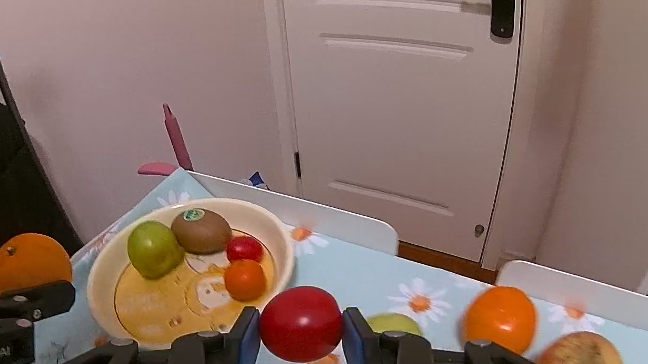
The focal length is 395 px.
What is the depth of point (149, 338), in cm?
31.5
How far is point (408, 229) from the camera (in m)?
1.468
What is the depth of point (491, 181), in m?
1.167
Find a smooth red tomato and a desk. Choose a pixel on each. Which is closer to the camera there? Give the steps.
Smooth red tomato: at (301, 324), depth ~ 12.8 cm
Desk: at (399, 279), depth ~ 35.5 cm
Compare the depths: 12.8 < 35.5
Answer: smooth red tomato
